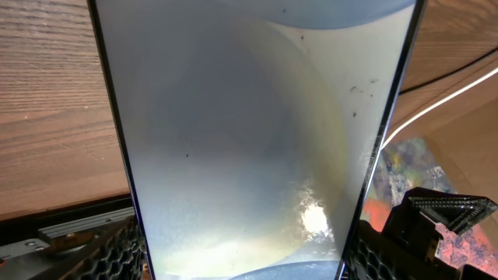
In camera coordinates, the phone at (254, 82) has a depth of 6.2 cm.
The horizontal and vertical correction to target the phone at (254, 82) is 0.2 cm right and 5.8 cm up.
